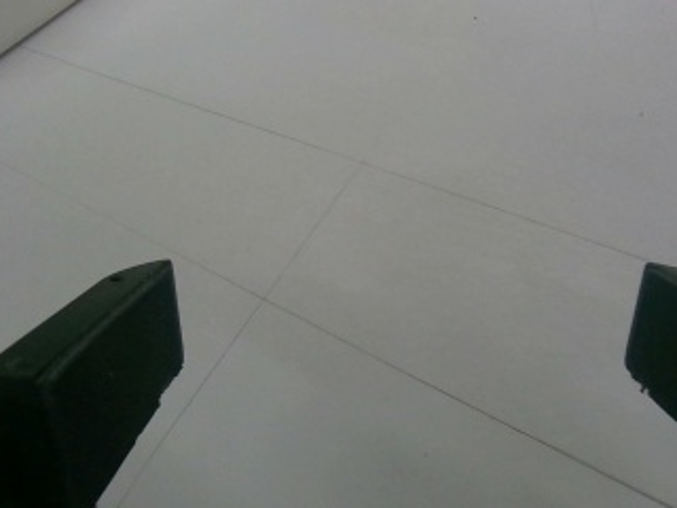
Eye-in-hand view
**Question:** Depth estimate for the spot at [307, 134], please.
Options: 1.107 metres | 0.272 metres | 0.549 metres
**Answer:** 0.272 metres

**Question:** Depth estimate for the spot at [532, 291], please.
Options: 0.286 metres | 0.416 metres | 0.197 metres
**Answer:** 0.197 metres

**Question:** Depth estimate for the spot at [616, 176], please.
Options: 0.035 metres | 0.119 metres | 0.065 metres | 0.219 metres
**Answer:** 0.219 metres

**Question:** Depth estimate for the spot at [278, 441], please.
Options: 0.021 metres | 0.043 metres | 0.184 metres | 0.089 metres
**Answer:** 0.184 metres

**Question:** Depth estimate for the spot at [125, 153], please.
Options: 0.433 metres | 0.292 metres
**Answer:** 0.292 metres

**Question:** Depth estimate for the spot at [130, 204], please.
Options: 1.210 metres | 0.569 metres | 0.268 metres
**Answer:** 0.268 metres

